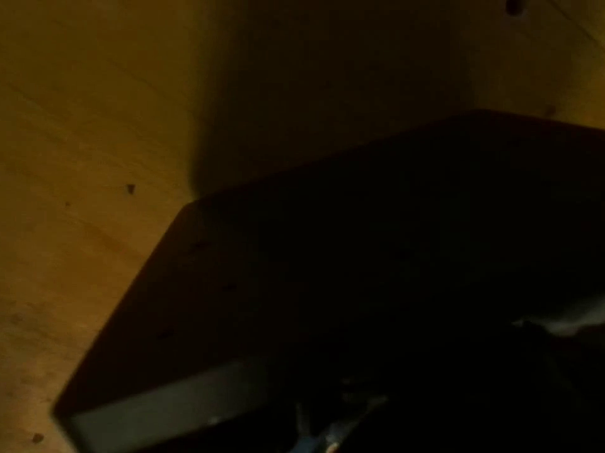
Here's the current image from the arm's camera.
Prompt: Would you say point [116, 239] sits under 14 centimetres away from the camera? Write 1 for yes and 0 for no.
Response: 0

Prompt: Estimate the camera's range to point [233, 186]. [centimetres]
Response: about 20.2 centimetres

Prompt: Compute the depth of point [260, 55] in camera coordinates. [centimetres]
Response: about 18.4 centimetres

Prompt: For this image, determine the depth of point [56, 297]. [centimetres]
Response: about 21.9 centimetres

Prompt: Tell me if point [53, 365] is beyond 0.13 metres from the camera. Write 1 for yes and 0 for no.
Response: 1

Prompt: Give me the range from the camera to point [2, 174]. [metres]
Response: about 0.198 metres

